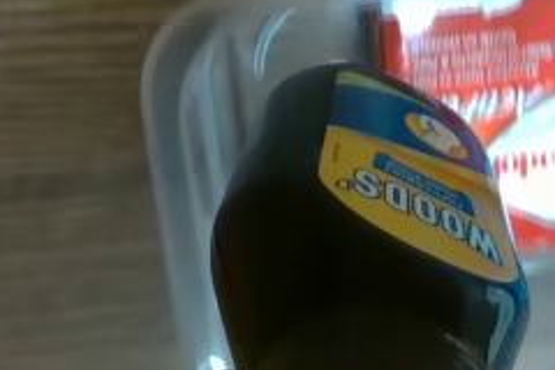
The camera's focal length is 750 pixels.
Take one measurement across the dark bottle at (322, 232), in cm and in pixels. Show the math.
Real size ~ 4.6 cm
Edge pixels: (216, 228), (509, 240)
Apparent size = sqrt((509 - 216)**2 + (240 - 228)**2) = 293 px
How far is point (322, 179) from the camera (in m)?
0.109
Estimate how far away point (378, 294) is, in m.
0.098
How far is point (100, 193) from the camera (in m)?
0.245
